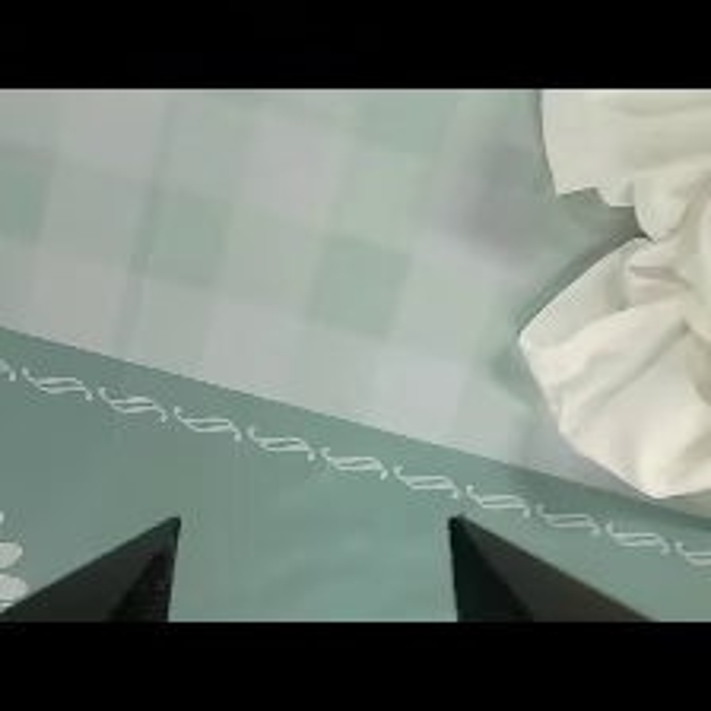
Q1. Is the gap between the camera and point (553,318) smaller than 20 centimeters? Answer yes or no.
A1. No.

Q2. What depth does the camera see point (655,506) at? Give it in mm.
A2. 349 millimeters.

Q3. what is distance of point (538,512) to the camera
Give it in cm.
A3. 35.0 centimeters.

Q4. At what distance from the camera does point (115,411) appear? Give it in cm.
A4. 33.9 centimeters.

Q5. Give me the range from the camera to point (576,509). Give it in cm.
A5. 34.9 centimeters.

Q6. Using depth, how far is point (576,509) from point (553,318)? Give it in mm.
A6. 93 millimeters.

